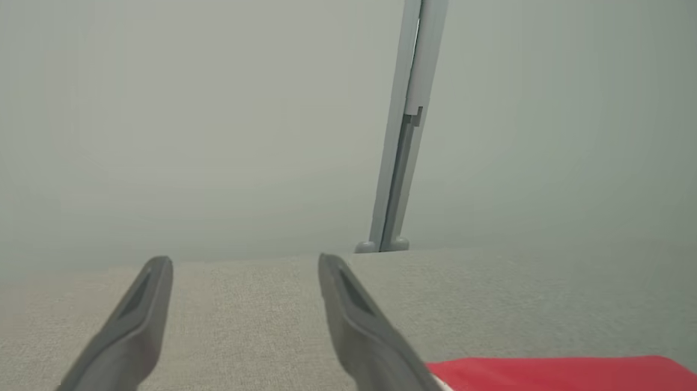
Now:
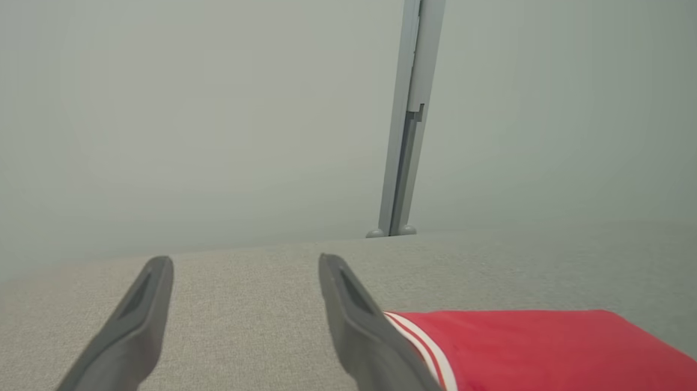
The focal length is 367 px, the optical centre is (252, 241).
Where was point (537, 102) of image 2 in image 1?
[540, 110]
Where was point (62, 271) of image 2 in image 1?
[2, 287]
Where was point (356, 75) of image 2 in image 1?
[351, 72]
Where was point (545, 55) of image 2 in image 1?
[550, 61]
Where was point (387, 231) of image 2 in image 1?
[378, 243]
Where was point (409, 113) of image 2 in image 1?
[407, 116]
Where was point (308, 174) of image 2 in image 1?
[296, 180]
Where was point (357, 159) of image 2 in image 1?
[349, 165]
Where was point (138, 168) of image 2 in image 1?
[106, 167]
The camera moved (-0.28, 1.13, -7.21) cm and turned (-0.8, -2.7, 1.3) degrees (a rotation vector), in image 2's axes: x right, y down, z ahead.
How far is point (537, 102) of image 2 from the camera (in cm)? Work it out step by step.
In image 1: (540, 110)
Lens distortion: too large to triangulate
Depth ≈ 71.7 cm
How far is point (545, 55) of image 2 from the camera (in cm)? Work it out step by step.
In image 1: (550, 61)
Lens distortion: too large to triangulate
Depth ≈ 67.9 cm
